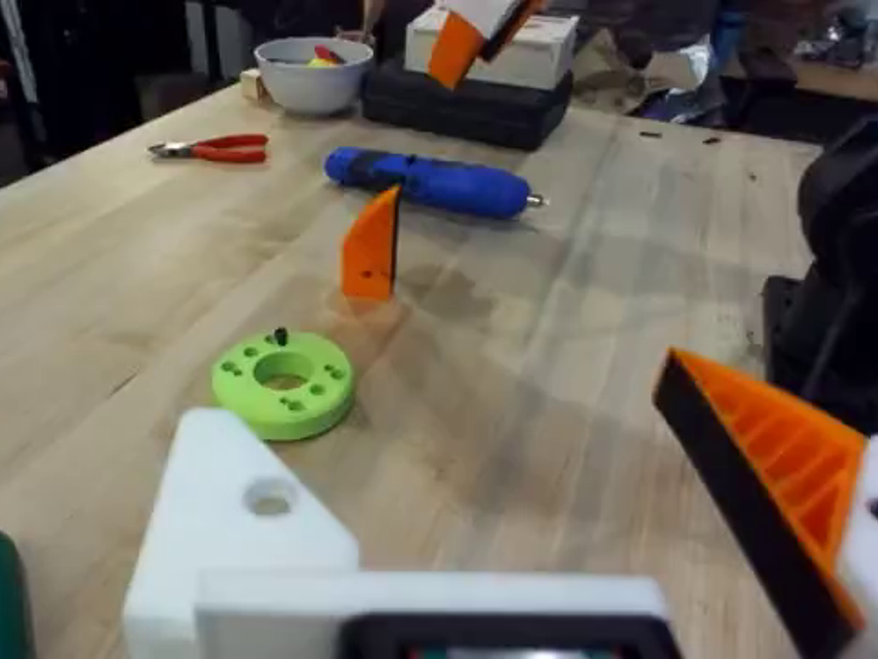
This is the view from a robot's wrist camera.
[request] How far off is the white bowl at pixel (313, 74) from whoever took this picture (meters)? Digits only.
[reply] 0.802
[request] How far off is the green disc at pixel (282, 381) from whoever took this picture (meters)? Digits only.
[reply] 0.434
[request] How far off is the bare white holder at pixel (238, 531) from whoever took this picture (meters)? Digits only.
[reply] 0.127
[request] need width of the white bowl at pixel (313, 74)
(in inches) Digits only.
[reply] 4.8
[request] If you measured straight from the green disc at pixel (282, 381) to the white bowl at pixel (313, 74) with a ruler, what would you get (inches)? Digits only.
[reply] 19.9
